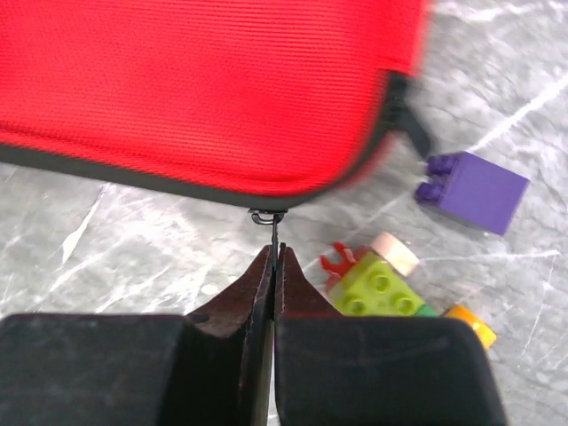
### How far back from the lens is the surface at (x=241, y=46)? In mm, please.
around 162 mm

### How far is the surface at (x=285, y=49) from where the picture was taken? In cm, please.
around 16.1 cm

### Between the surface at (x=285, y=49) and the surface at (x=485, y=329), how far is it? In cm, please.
around 18.3 cm

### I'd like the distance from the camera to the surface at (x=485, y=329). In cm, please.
around 19.3 cm

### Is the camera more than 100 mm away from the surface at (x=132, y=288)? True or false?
true

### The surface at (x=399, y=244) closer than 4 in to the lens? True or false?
false

